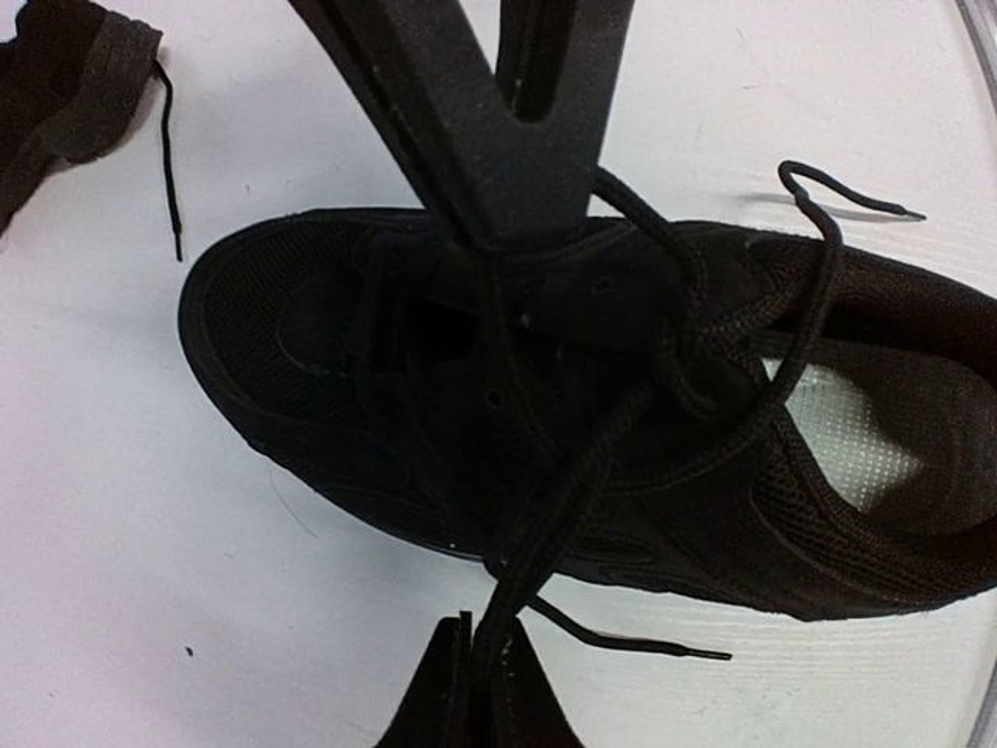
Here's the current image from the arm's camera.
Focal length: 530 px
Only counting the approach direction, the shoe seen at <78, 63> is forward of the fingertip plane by 20 cm.
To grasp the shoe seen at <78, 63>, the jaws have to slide left.
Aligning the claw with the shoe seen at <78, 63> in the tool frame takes 24 cm left and 16 cm up.
